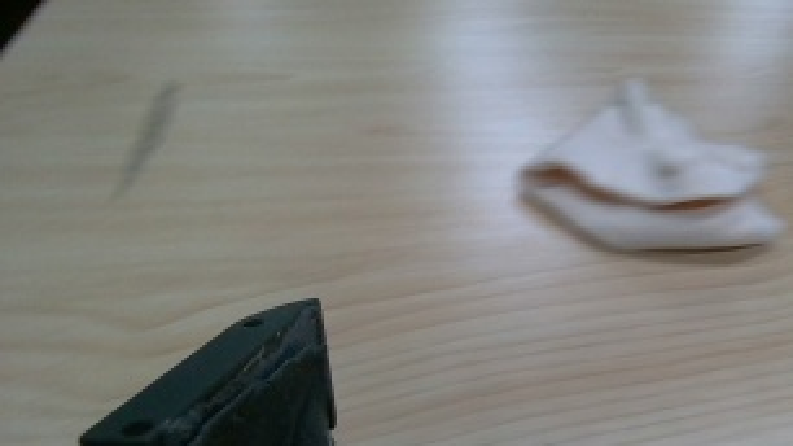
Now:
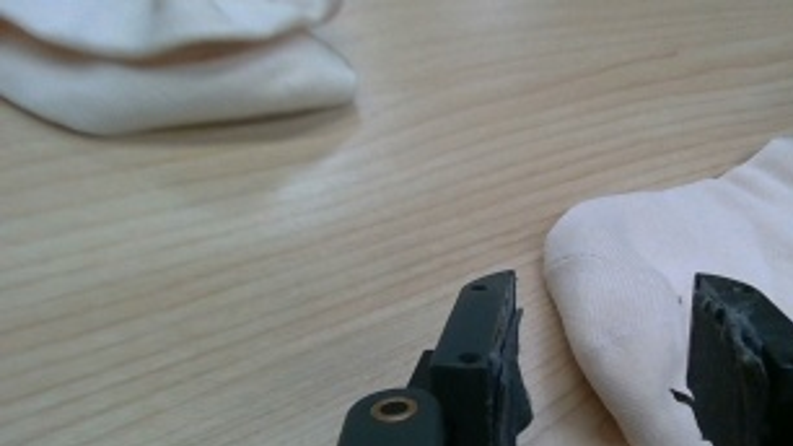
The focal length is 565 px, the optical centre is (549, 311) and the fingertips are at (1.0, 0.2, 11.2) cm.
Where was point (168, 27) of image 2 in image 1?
[679, 187]
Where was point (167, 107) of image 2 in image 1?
[666, 237]
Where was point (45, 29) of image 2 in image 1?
[596, 182]
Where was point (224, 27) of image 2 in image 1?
[714, 190]
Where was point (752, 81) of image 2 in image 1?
out of view
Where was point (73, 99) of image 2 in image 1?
[610, 227]
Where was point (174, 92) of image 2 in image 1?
[673, 227]
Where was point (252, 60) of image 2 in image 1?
[725, 211]
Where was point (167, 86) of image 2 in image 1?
[668, 223]
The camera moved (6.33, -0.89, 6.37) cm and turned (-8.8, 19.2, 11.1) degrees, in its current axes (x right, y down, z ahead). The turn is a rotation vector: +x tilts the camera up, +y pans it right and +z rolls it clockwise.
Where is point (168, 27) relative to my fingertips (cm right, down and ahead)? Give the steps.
Same point in image 1: (679, 187)
Lens distortion: small
Without the rotation = (679, 187) rotated by (8.8, -19.2, -11.1) degrees = (454, 89)
Disparity in x = 454 − 168 = 286 px
Pixels from centre = 454 − 549 = -95 px
Depth = (focal length × move right − pixels from centre × move ahead) / disparity = (565 × 6.33 − (-95) × 6.37) / 286 = (3576.45 − (-605.15)) / 286 = 4181.6 / 286 = 14.6 cm
Right of the camera ≈ -10.0 cm
Down from the camera ≈ -7.4 cm
From the fingertips = (right, down, depth) − fingertips = (-10.0, -7.4, 14.6) − (1.0, 0.2, 11.2) = (-11.0, -7.6, 3.4) cm
Between the fingers? no
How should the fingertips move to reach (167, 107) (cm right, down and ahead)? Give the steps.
Same point in image 1: (666, 237)
Lens distortion: small
Without the rotation = (666, 237) rotated by (8.8, -19.2, -11.1) degrees = (451, 144)
Disparity in x = 451 − 167 = 284 px
Pixels from centre = 451 − 549 = -98 px
Depth = (focal length × move right − pixels from centre × move ahead) / disparity = (565 × 6.33 − (-98) × 6.37) / 284 = (3576.45 − (-624.26)) / 284 = 4200.71 / 284 = 14.8 cm
Right of the camera ≈ -10.2 cm
Down from the camera ≈ -5.4 cm
From the fingertips = (right, down, depth) − fingertips = (-10.2, -5.4, 14.8) − (1.0, 0.2, 11.2) = (-11.2, -5.6, 3.6) cm
Between the fingers? no
